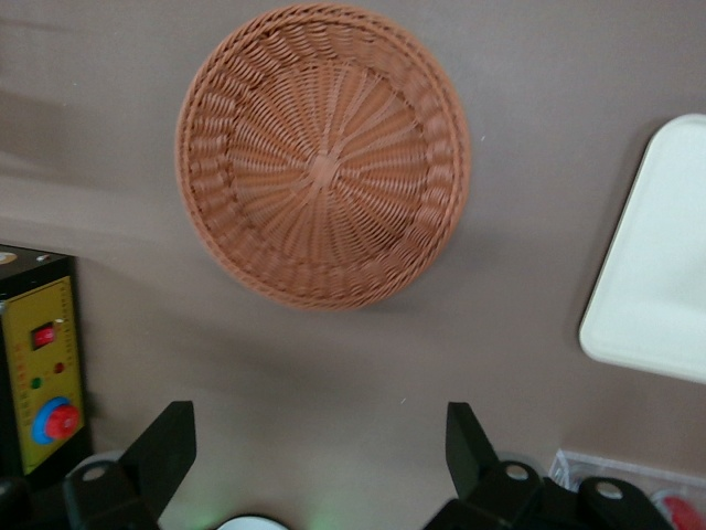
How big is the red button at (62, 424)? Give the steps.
Physical size ≈ 4.3 cm
Opposite edges: (62, 405), (62, 438)
Size in the image = 438 - 405 = 33 px
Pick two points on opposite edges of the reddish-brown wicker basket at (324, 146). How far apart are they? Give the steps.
Physical size ≈ 28.9 cm
Opposite edges: (177, 156), (469, 156)
Size in the image = 469 - 177 = 292 px
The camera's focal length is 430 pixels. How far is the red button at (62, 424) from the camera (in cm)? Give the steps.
Distance from the camera = focal length · physical size / size in the image = 430 · 4.3 / 33 = 56.0 cm
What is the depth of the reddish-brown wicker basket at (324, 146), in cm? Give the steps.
Distance from the camera = focal length · physical size / size in the image = 430 · 28.9 / 292 = 42.6 cm
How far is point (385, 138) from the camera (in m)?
0.447
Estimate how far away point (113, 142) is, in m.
0.498
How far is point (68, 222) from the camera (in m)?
0.536
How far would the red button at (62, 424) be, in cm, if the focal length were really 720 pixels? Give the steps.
Distance from the camera = focal length · physical size / size in the image = 720 · 4.3 / 33 = 93.8 cm
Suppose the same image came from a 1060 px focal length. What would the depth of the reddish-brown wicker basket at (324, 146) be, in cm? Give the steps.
Distance from the camera = focal length · physical size / size in the image = 1060 · 28.9 / 292 = 104.9 cm
